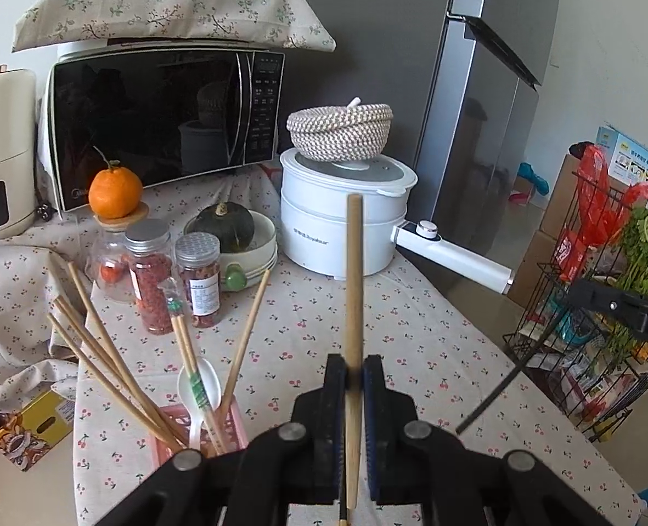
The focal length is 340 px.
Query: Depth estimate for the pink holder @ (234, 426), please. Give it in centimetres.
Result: 23.6 centimetres
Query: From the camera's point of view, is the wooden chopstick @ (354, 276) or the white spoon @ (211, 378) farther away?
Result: The white spoon
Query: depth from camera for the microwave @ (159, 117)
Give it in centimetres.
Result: 48.7 centimetres
